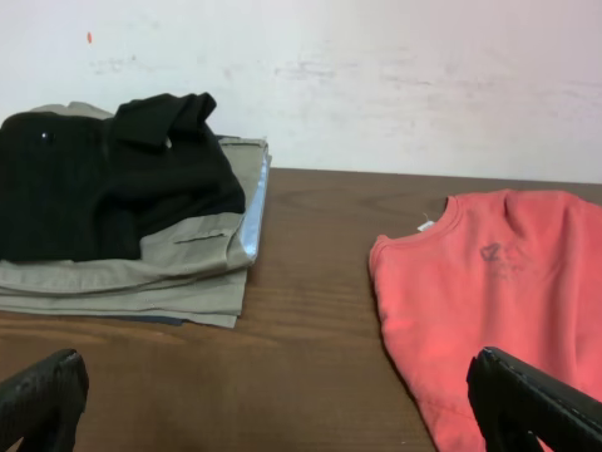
Prompt: How far is the T-shirt at pixel x=532, y=278 from the end effector fingertips? Write numbers in words.
Response: Four hundred seven millimetres.

